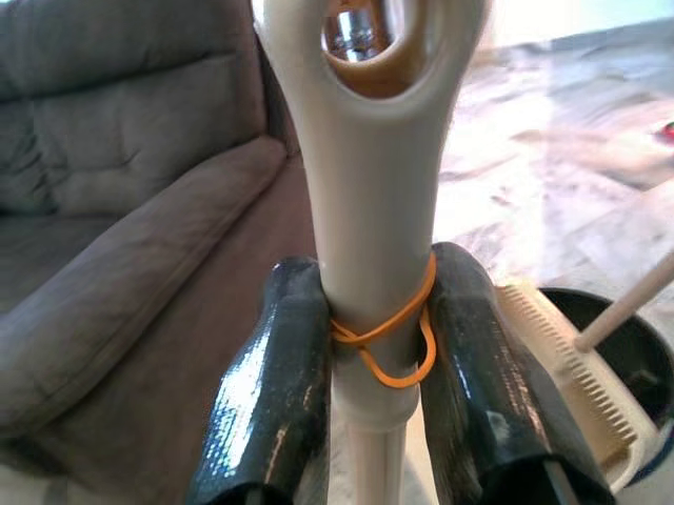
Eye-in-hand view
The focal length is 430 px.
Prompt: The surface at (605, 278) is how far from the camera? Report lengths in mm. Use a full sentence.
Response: The surface at (605, 278) appears at a camera distance of 1104 millimetres.

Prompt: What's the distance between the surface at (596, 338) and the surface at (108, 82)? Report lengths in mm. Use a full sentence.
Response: As the crow flies, the surface at (596, 338) to the surface at (108, 82) is 1065 millimetres.

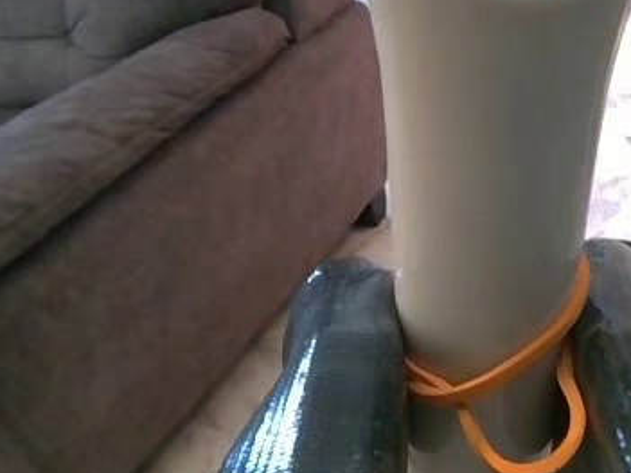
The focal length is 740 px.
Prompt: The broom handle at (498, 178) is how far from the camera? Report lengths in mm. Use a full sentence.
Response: The broom handle at (498, 178) appears at a camera distance of 64 millimetres.

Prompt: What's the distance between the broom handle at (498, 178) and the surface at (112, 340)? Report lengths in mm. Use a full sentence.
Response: As the crow flies, the broom handle at (498, 178) to the surface at (112, 340) is 963 millimetres.

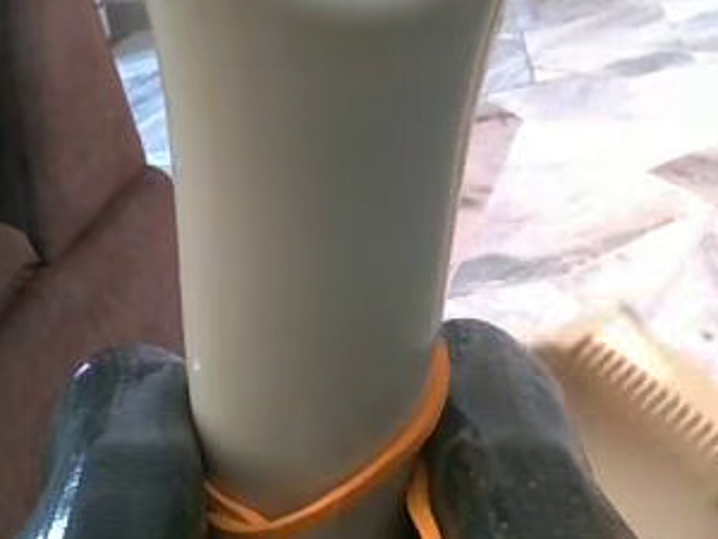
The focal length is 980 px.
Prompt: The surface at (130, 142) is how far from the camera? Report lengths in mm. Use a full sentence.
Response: The surface at (130, 142) appears at a camera distance of 976 millimetres.

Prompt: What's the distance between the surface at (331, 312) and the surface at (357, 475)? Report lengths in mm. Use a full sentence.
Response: As the crow flies, the surface at (331, 312) to the surface at (357, 475) is 13 millimetres.

